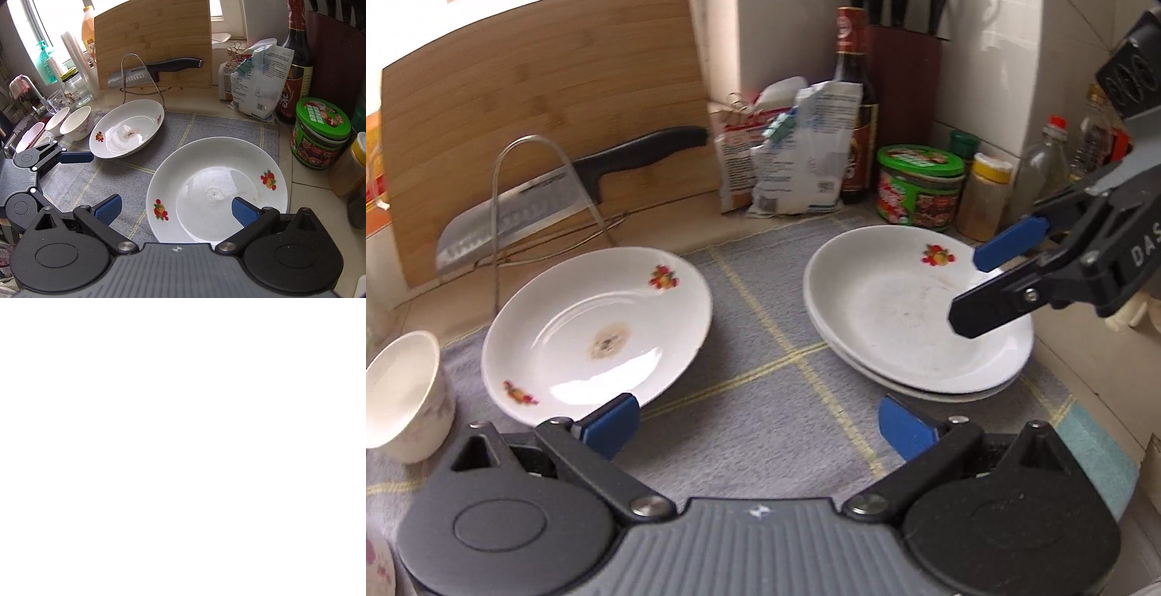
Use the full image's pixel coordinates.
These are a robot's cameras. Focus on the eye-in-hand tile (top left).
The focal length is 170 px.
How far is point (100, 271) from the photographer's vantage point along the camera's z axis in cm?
4.0

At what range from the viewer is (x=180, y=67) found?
316mm

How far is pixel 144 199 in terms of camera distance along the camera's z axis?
263 mm

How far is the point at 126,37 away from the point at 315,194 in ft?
1.707

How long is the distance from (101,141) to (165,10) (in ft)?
1.106

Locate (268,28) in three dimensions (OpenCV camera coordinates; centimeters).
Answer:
(19.0, -26.9, 24.4)

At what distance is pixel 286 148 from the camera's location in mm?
257

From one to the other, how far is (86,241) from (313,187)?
0.287 metres

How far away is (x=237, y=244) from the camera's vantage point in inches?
2.24

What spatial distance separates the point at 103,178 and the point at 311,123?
1.195 ft

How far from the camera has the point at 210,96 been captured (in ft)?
1.316

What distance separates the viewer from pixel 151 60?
351mm

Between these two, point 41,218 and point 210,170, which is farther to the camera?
point 210,170

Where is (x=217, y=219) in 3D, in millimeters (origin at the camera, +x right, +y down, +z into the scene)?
(54, 84, 215)

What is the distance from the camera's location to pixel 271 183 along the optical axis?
19.8cm

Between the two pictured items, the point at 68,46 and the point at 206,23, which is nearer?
the point at 206,23

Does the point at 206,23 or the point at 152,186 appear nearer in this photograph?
the point at 152,186
